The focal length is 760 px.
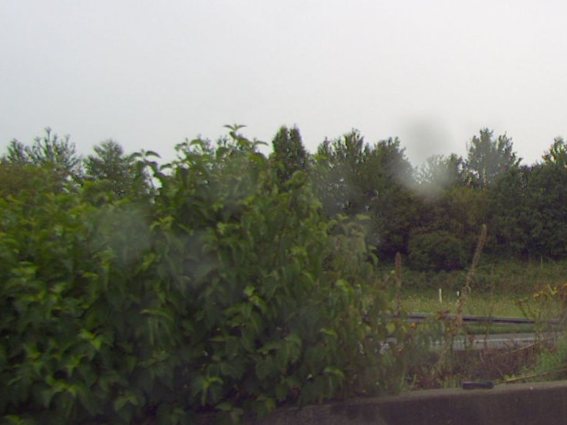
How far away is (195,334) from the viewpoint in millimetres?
3354

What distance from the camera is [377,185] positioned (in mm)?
58322

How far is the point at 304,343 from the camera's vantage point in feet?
11.3

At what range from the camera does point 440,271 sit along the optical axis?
53.7 m

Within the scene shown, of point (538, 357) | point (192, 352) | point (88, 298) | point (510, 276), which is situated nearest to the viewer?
point (88, 298)

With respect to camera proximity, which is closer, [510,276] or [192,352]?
[192,352]

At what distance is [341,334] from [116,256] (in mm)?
1012

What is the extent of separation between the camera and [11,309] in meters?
3.11

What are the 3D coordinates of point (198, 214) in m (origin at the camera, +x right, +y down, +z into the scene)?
(-0.35, 0.01, 3.38)

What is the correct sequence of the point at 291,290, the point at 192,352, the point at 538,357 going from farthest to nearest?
the point at 538,357, the point at 192,352, the point at 291,290

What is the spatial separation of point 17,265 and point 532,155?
59657mm

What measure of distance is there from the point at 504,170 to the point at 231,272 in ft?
182

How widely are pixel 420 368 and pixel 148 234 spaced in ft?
8.70

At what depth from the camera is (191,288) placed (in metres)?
3.31

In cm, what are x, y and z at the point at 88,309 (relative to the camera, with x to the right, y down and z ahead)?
(-71, 36, 306)

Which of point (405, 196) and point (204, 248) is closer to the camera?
point (204, 248)

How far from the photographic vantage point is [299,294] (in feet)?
11.6

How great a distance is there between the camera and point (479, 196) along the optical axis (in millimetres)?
58558

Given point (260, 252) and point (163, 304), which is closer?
point (163, 304)

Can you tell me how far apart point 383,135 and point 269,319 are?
218ft

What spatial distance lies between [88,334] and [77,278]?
0.21 m

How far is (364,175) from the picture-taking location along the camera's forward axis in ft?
192

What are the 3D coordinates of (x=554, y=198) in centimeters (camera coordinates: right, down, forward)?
(2041, -112, 5472)
